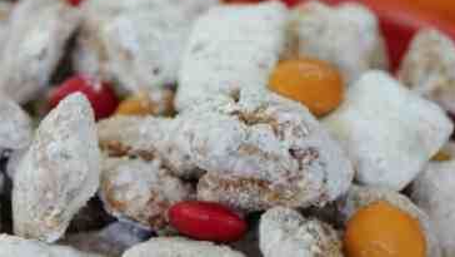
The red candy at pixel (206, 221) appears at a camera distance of 237mm.
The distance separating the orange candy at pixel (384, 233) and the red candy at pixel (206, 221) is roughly 30mm.
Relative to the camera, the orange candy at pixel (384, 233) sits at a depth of 236mm.
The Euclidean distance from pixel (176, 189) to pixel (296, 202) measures 22mm.
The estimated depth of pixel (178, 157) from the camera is 248mm.
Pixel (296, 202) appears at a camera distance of 239mm.
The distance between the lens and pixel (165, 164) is 252mm.
